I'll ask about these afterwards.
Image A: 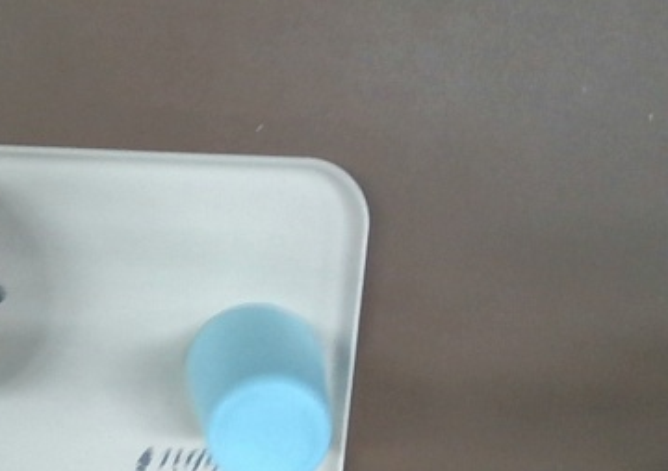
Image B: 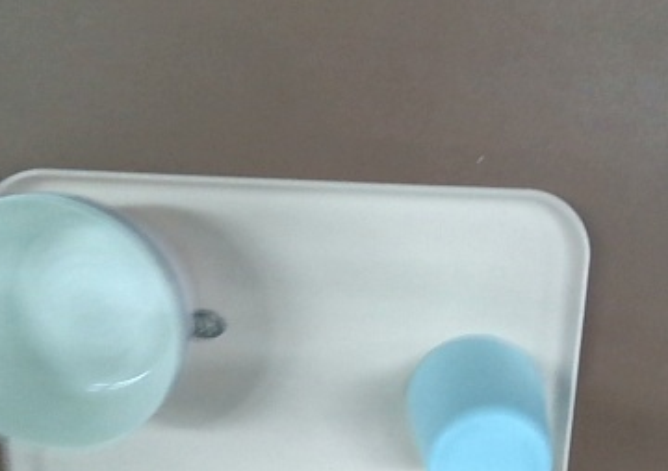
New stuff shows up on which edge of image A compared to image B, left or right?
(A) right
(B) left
A
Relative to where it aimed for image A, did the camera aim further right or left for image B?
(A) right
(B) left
B
